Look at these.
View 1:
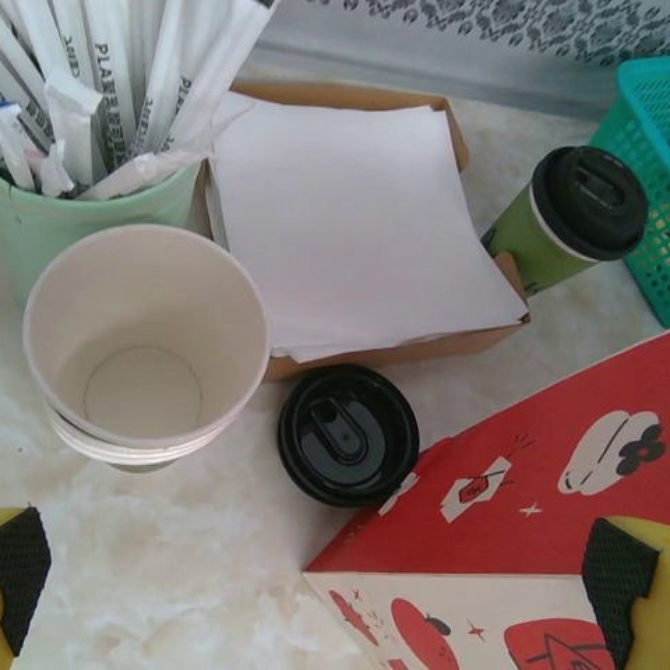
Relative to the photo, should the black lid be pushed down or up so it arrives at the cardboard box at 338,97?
up
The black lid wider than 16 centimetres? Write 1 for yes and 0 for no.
0
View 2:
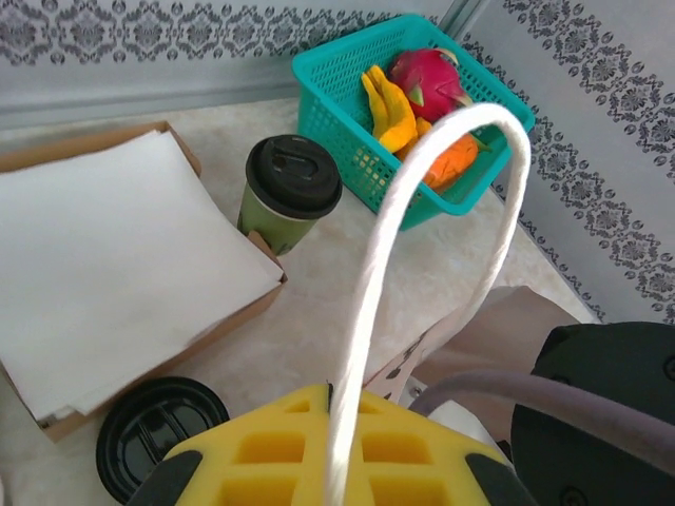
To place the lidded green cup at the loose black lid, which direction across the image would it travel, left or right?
left
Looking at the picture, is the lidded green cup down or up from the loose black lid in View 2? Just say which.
up
